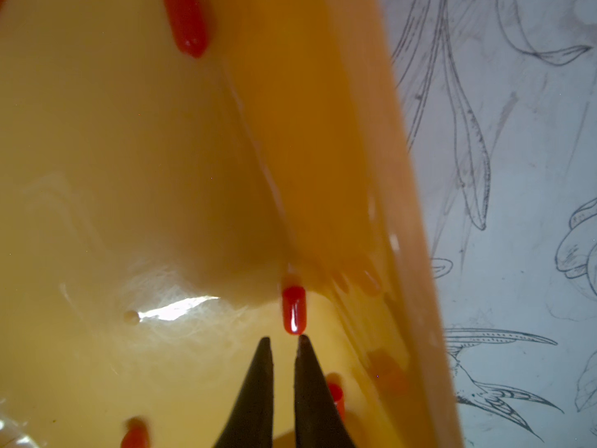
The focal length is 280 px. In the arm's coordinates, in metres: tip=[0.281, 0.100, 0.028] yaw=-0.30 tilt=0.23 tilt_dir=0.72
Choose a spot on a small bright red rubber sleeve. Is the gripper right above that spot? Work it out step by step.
Small bright red rubber sleeve: at (293, 311)
Going straight down, the gripper lands at: (279, 318)
Gap right in the image ~ 0.006 m
Gap up in the image ~ 0.004 m
Image right, in the arm's axes = (cos(yaw), sin(yaw)) = (cos(-0.30), sin(-0.30)) = (0.955, -0.296)
Image up, in the arm's axes = (-sin(yaw), cos(yaw)) = (0.296, 0.955)
Move = gap right * image right + gap up * image up = 0.006 * (0.955, -0.296) + 0.004 * (0.296, 0.955) = (0.007, 0.002) m
New position = tip + move = (0.281, 0.100) + (0.007, 0.002) = (0.288, 0.102) m
Distance to move = sqrt(0.007**2 + 0.002**2) = 0.007 m
Lined up (within 0.02 m)? 0.007 < 0.02, so yes
